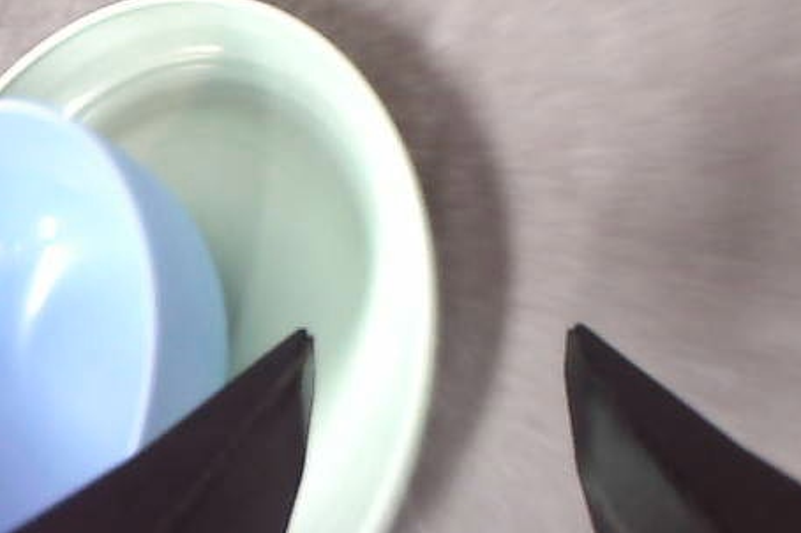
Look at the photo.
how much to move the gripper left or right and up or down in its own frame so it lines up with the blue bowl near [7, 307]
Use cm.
left 13.3 cm, down 5.9 cm
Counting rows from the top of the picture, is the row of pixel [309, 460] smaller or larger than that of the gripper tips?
larger
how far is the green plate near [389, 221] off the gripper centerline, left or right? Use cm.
left 1.3 cm
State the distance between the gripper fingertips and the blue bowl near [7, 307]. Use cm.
18.3 cm
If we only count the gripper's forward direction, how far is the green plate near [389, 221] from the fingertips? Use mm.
84 mm
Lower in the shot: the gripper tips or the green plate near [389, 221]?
the gripper tips
